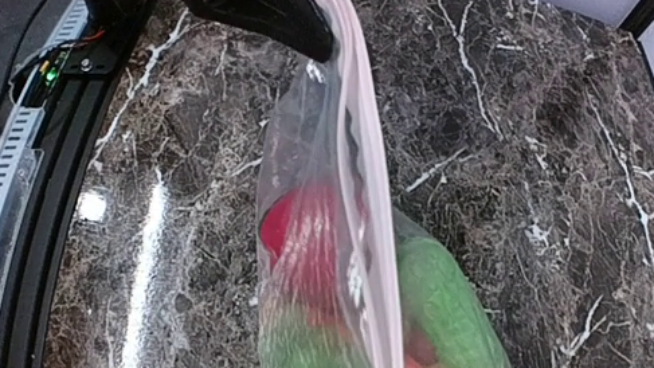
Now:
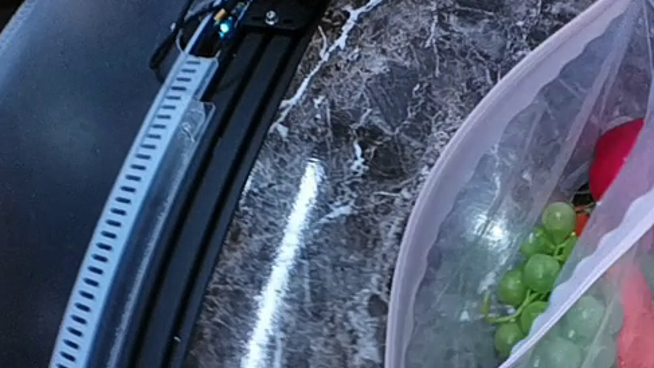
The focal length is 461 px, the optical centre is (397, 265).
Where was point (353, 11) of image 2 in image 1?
[155, 49]
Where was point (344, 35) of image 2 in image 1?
[147, 73]
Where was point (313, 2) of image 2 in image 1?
[121, 45]
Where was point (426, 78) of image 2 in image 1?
[214, 103]
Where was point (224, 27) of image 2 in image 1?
[50, 76]
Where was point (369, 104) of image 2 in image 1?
[167, 133]
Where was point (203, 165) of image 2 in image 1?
[38, 205]
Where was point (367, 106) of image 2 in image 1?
[165, 135]
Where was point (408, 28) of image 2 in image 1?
[201, 59]
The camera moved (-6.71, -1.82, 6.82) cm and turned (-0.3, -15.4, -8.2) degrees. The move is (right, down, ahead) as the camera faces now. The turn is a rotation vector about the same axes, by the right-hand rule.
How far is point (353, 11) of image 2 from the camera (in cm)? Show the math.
Match in image 1: (155, 49)
Lens distortion: too large to triangulate
Estimated depth ≈ 41.2 cm
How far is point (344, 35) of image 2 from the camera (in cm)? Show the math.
Match in image 1: (147, 73)
Lens distortion: too large to triangulate
Estimated depth ≈ 40.1 cm
